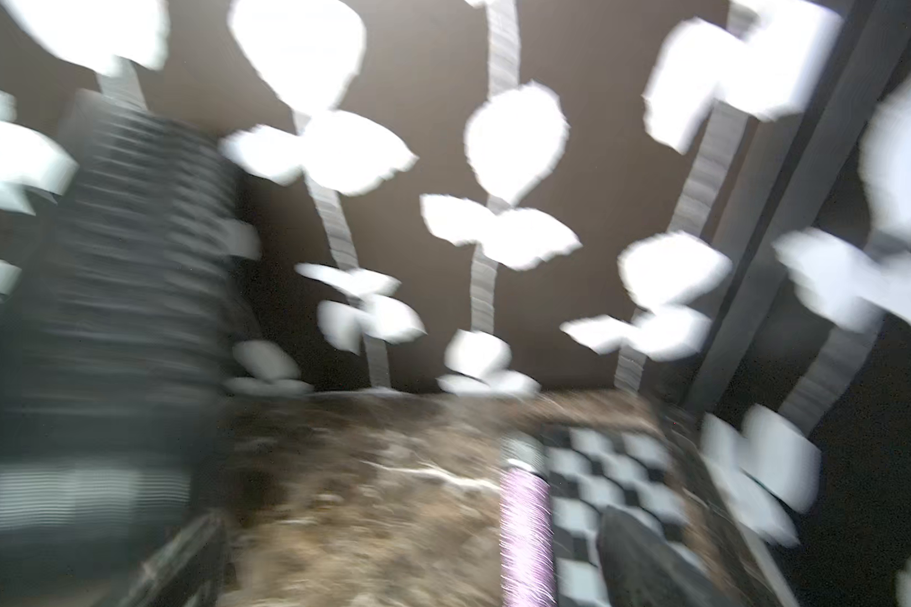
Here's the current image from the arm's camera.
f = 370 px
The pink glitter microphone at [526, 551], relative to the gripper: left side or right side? right
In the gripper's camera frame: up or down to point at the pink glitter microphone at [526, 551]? down
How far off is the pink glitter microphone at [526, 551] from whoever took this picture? around 15.6 inches
